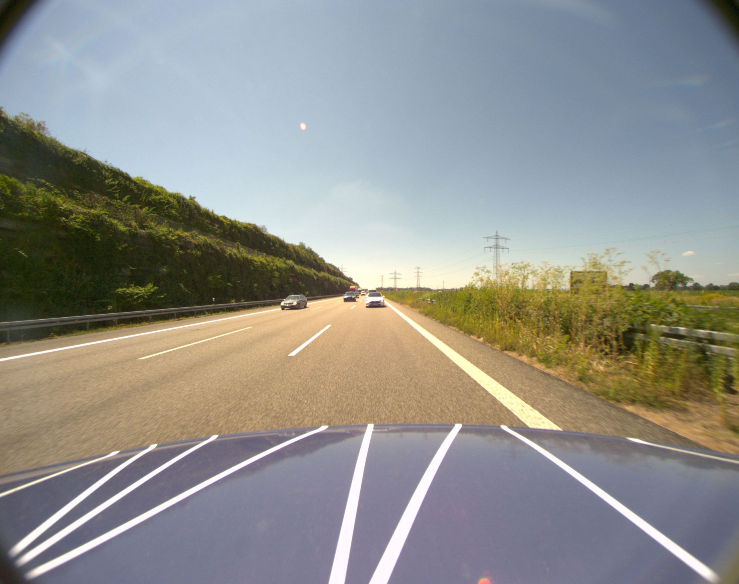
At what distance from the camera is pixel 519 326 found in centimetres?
798

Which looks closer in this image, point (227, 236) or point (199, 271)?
point (199, 271)

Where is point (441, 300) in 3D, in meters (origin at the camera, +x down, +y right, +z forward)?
(0.35, 4.39, 16.10)

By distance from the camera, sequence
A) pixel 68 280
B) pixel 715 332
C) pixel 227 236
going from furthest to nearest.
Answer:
pixel 227 236
pixel 68 280
pixel 715 332

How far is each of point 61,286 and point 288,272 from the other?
125 ft

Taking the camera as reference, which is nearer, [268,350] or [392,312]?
[268,350]

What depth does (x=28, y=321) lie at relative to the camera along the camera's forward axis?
11.7 m

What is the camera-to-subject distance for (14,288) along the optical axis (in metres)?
11.7

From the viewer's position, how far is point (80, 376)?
5.62 m

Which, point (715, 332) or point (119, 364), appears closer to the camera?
point (715, 332)

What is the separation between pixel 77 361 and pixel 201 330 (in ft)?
18.7

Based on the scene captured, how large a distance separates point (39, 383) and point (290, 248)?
7126cm

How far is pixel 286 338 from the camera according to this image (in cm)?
972

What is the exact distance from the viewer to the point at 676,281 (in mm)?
4598

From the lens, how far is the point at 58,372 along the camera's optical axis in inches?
235

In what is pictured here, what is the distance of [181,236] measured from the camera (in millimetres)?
23471

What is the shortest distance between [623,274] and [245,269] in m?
36.3

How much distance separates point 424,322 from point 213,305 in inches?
861

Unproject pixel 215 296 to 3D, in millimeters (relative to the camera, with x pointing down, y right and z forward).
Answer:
(212, -15800, 26461)

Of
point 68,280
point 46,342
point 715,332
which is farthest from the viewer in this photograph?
point 68,280

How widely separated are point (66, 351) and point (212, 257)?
20.8m

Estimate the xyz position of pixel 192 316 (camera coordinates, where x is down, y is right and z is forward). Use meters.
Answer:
(1.74, -14.71, 21.38)

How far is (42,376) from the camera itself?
569cm
